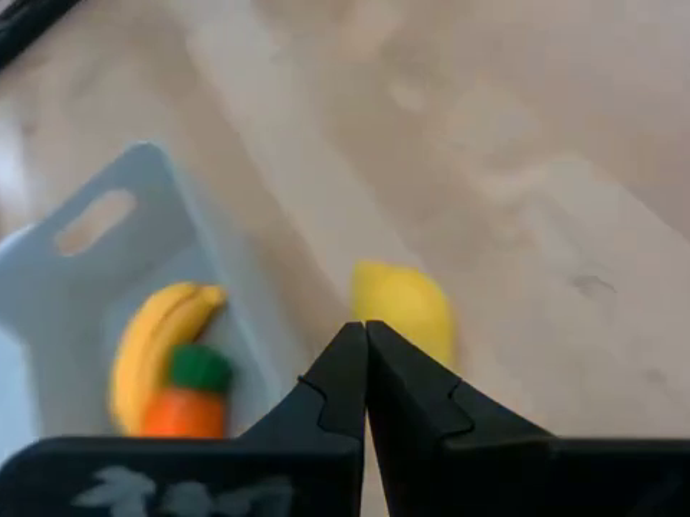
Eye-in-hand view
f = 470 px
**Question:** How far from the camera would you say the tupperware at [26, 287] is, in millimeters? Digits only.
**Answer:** 255

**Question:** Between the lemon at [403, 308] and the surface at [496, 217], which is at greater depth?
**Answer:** surface at [496, 217]

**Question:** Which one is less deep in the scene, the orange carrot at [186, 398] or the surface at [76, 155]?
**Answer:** orange carrot at [186, 398]

